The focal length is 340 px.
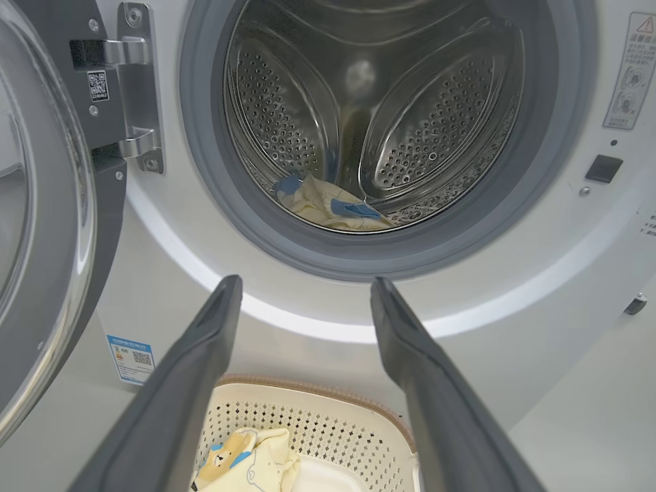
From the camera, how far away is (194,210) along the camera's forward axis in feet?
1.067

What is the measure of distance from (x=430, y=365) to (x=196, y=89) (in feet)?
0.870

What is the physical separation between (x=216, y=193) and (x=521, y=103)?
0.912 feet

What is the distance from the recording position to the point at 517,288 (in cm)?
36.4

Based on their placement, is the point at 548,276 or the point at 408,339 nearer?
the point at 408,339

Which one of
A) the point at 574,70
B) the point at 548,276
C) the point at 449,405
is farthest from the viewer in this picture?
the point at 548,276

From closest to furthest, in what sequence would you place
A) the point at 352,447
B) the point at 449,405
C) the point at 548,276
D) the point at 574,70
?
the point at 449,405 < the point at 574,70 < the point at 548,276 < the point at 352,447

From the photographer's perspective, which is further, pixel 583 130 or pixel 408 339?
pixel 583 130

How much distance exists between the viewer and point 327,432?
0.480 metres

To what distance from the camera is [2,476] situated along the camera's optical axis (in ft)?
1.301

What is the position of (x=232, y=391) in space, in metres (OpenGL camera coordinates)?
(-0.126, -0.194, -0.443)

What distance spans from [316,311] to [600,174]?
0.304m

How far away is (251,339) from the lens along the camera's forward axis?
0.409 metres

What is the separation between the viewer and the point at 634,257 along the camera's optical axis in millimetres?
322

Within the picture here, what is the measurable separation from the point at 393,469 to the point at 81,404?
1.536ft

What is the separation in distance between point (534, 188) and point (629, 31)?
12.6cm

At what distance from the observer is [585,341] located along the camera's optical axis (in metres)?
0.396

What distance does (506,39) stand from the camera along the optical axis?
0.263 meters

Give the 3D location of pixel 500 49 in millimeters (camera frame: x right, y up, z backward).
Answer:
(140, 159, -271)

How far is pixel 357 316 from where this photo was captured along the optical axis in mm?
404

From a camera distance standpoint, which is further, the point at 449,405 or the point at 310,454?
the point at 310,454

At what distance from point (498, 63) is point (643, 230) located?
19.6cm

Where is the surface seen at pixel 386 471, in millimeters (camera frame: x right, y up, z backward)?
(78, -300, -457)
